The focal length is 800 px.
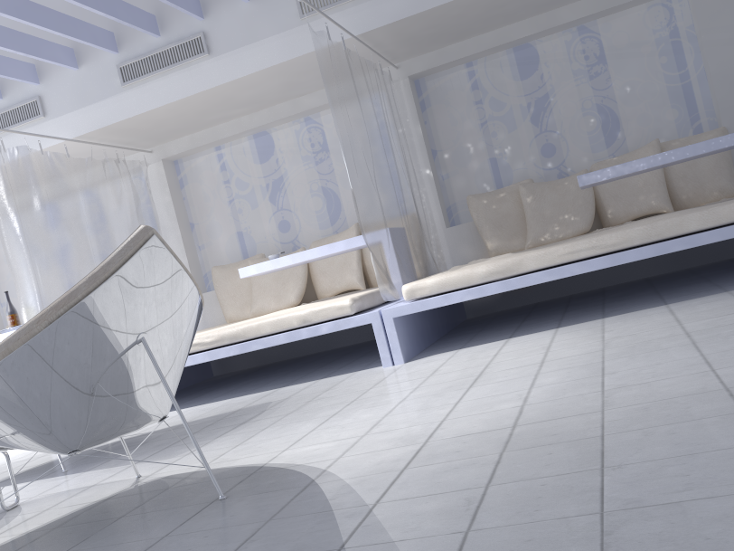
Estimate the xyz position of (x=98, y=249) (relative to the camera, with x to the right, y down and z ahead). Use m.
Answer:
(-1.96, -0.19, 5.79)

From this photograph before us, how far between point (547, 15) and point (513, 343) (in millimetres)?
2965

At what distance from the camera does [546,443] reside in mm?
1853

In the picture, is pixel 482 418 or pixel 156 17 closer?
pixel 482 418

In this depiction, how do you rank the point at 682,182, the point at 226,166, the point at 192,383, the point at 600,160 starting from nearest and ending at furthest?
the point at 682,182 → the point at 600,160 → the point at 192,383 → the point at 226,166

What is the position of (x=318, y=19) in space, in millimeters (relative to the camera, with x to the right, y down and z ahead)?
(-315, -1656, 5244)

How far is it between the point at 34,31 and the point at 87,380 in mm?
4621

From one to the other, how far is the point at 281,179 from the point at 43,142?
6.10ft

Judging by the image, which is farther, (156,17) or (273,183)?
(273,183)

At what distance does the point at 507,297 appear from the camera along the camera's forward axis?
601 centimetres

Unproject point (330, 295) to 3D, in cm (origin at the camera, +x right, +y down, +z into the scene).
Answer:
(-29, 16, 623)

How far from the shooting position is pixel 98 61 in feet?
18.8

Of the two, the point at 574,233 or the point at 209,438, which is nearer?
the point at 209,438

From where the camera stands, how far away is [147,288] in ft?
7.03

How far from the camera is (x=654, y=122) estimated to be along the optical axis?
5840 millimetres

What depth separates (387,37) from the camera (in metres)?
5.40

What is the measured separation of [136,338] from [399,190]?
3331mm

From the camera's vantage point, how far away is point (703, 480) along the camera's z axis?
1359 millimetres

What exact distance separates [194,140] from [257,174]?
0.58 metres

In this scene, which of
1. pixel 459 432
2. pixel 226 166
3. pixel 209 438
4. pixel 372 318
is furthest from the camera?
pixel 226 166

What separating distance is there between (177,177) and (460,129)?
2.48 metres

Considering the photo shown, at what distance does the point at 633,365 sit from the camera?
254cm

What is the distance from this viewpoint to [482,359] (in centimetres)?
357
